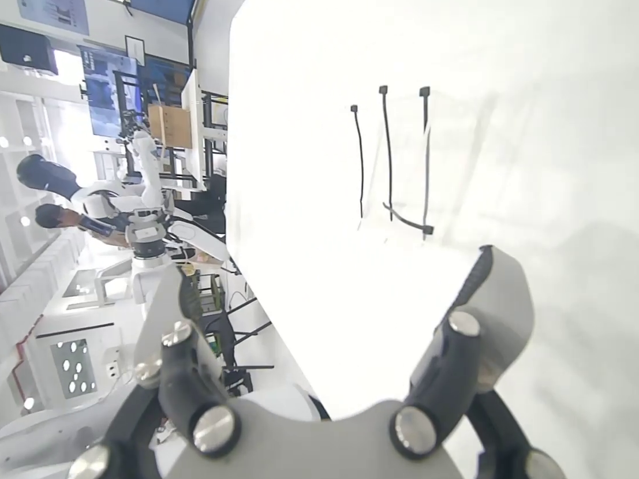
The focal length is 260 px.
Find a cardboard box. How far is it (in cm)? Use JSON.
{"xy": [175, 135], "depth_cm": 163.7}
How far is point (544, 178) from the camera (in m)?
0.14
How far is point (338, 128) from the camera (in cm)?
28.1
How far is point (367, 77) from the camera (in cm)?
23.6
